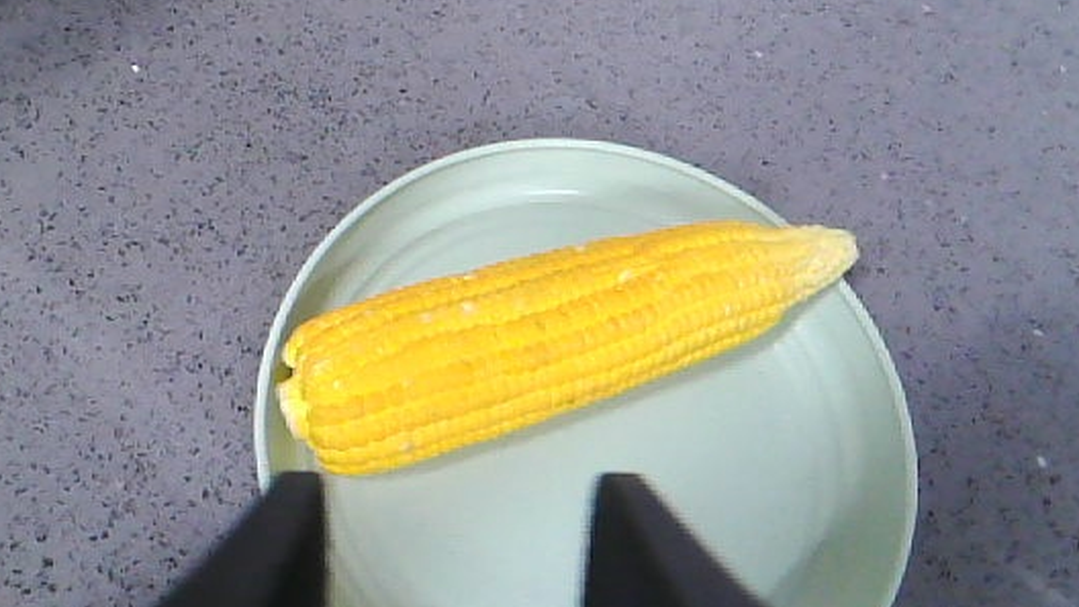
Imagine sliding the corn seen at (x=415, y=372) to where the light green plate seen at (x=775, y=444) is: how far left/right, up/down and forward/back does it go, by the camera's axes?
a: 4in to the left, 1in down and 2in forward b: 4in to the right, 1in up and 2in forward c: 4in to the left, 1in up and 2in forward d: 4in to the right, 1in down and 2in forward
d
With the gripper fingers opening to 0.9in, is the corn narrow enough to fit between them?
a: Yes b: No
b
